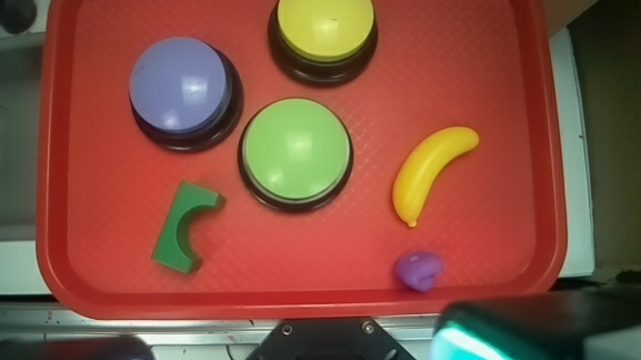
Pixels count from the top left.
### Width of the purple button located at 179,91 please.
6.9 cm

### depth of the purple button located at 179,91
25.1 cm

